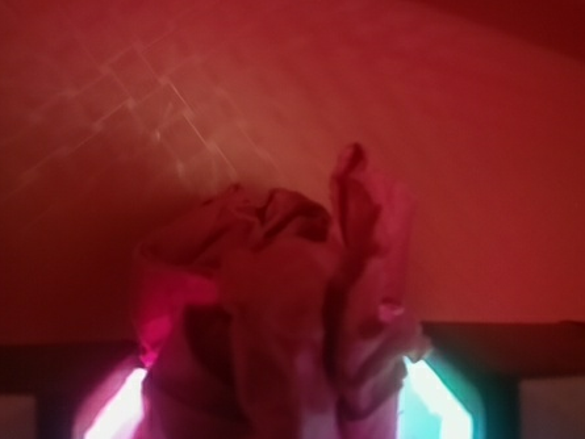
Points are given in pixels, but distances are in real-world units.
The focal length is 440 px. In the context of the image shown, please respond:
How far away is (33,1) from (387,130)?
92 mm

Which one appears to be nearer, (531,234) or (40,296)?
(40,296)

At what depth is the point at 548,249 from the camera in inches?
5.86

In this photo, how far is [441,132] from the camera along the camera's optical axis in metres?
0.13

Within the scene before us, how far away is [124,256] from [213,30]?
58 millimetres

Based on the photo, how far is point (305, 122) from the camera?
4.42 inches

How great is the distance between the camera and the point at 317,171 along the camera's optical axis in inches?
4.50

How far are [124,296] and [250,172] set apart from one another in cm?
4.3

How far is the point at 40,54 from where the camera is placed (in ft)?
0.29

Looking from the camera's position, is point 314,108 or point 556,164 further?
point 556,164

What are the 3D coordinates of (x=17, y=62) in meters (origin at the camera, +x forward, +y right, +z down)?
(0.087, -0.059, -0.034)

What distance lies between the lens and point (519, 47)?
135 millimetres

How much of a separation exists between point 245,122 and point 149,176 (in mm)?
27

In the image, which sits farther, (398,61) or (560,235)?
(560,235)

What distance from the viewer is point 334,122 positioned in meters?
0.12

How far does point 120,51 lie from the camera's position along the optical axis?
0.309ft

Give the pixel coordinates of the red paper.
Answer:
(280, 330)

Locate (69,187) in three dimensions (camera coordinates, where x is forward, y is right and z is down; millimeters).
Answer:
(94, -50, -7)
